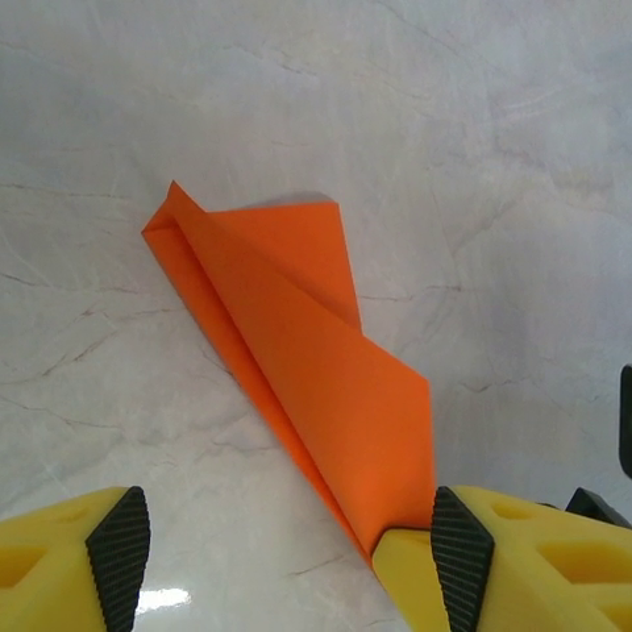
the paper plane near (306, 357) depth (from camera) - 163 millimetres.
